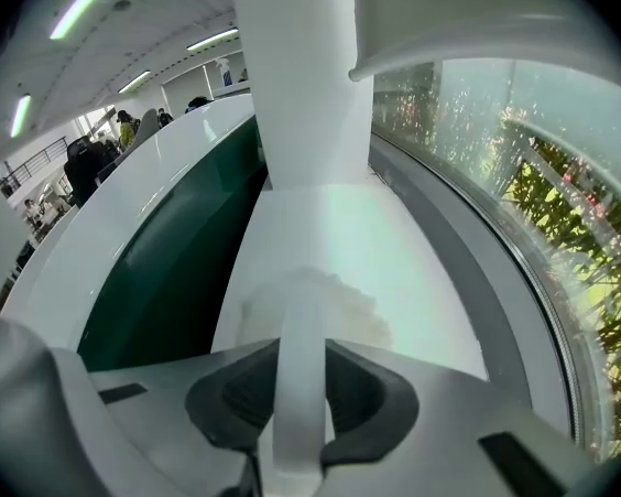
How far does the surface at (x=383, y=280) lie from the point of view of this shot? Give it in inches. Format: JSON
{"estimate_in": 6.6}
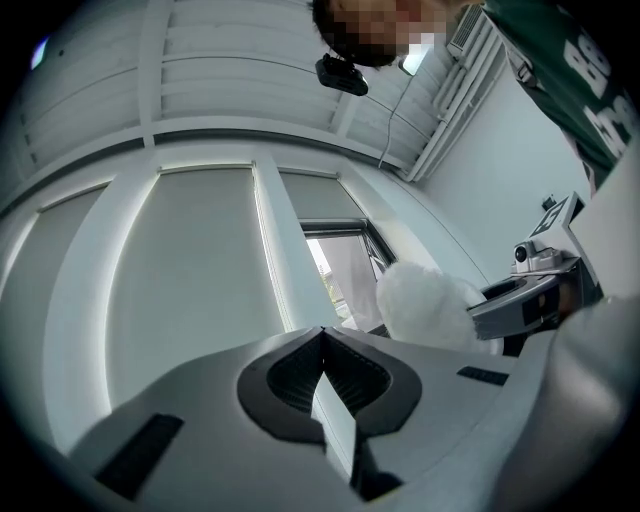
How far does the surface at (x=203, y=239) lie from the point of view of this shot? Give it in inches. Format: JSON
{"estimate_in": 23.6}
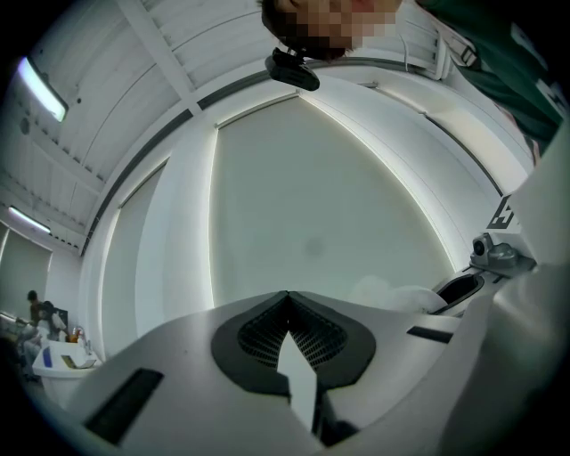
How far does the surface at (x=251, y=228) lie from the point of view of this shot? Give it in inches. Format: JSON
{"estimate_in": 17.6}
